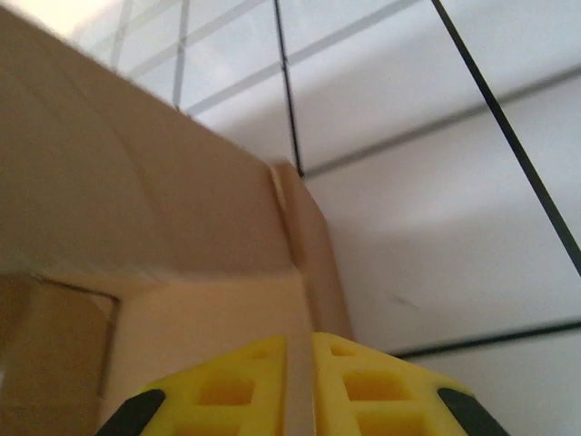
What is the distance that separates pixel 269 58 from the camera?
26.2 centimetres

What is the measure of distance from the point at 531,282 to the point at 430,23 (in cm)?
15.6

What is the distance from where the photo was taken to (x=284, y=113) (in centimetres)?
22.8

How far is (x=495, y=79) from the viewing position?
170 millimetres

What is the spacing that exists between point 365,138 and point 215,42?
0.19 meters

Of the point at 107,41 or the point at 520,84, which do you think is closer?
the point at 520,84

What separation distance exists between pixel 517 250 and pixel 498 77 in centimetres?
8.7

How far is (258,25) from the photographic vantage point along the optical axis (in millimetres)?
288

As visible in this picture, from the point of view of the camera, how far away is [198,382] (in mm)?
68

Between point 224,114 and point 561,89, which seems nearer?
point 561,89

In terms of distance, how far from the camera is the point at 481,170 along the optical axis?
0.15 meters

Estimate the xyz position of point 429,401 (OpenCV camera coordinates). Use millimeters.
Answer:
(23, 30, 59)

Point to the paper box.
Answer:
(136, 200)

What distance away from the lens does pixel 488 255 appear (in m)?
0.14

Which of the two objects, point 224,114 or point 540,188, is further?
point 224,114

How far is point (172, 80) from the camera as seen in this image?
12.40 inches

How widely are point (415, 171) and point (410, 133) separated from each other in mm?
23

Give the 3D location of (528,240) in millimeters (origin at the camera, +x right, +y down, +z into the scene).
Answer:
(90, 7, 135)
